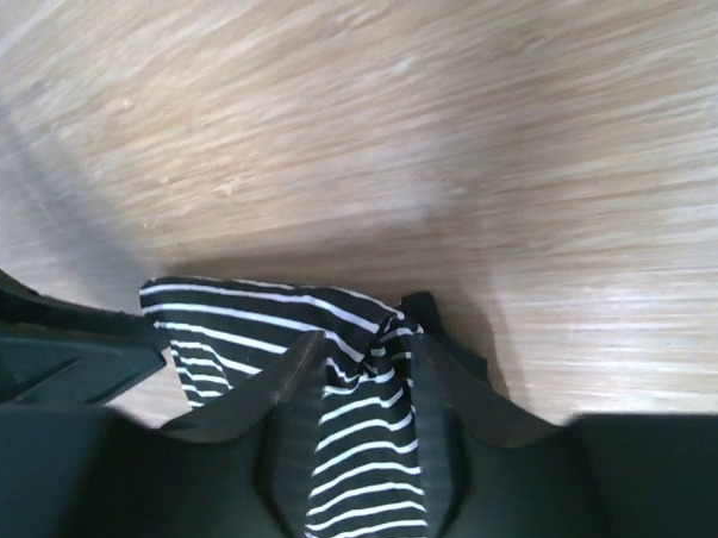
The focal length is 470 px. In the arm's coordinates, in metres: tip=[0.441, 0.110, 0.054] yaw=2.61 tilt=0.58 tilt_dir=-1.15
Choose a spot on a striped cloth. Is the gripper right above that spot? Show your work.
Striped cloth: pixel (228, 327)
Going straight down, the gripper lands at: (383, 322)
Gap right in the picture ≈ -0.073 m
Gap up in the picture ≈ -0.026 m
Picture right, in the arm's axes = (cos(yaw), sin(yaw)) = (cos(2.61), sin(2.61)) = (-0.862, 0.507)
Picture up, in the arm's axes = (-sin(yaw), cos(yaw)) = (-0.507, -0.862)
Move = gap right × picture right + gap up × picture up = -0.073 × (-0.862, 0.507) + (-0.026) × (-0.507, -0.862) = (0.076, -0.015) m
New position = tip + move = (0.441, 0.110) + (0.076, -0.015) = (0.517, 0.095) m
Distance to move = √(0.076² + (-0.015)²) = 0.077 m
Lined up (within 0.02 m)? 0.077 ≥ 0.02, so no
